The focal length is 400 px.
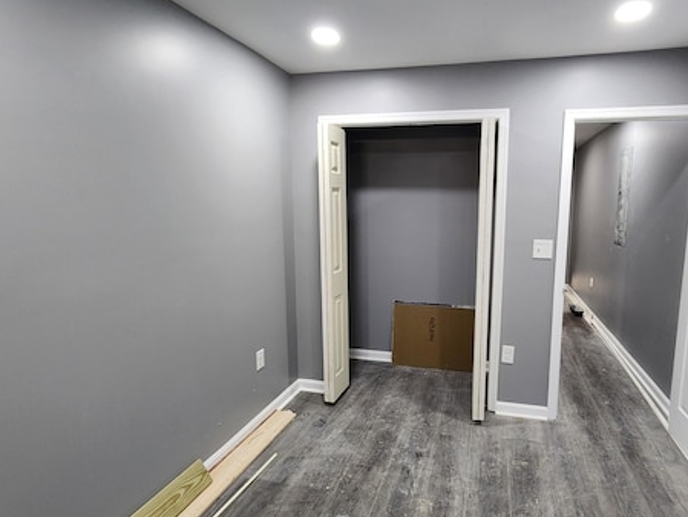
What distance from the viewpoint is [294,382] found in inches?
124

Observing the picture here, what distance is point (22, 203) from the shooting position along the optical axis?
4.65 feet

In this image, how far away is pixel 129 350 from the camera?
5.93 feet

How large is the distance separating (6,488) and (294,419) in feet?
5.20

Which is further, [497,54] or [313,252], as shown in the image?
[313,252]

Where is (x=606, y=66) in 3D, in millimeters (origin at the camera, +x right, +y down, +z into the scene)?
(1576, -1150, 2180)

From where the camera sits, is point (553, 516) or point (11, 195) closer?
point (11, 195)

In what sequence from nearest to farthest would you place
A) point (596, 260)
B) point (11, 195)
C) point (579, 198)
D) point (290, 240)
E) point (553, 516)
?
1. point (11, 195)
2. point (553, 516)
3. point (290, 240)
4. point (596, 260)
5. point (579, 198)

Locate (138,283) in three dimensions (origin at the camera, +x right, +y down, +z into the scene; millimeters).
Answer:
(-849, 102, 1827)

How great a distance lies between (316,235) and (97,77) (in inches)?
65.5

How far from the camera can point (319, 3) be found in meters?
1.83

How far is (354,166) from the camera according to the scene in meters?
3.53

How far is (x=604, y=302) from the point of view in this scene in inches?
162

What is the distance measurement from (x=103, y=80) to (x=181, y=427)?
5.17 ft

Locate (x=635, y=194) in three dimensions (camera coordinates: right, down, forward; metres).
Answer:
(2.67, -0.59, 3.30)

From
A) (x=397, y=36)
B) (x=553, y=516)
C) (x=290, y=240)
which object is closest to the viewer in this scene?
(x=553, y=516)

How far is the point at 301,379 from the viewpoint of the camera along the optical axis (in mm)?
3212

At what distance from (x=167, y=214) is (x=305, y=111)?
1.38 m

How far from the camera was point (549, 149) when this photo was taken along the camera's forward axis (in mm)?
2350

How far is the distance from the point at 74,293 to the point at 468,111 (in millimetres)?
2275

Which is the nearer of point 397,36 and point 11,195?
point 11,195

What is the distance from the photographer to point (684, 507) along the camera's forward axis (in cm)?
172

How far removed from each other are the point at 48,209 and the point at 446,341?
283 centimetres
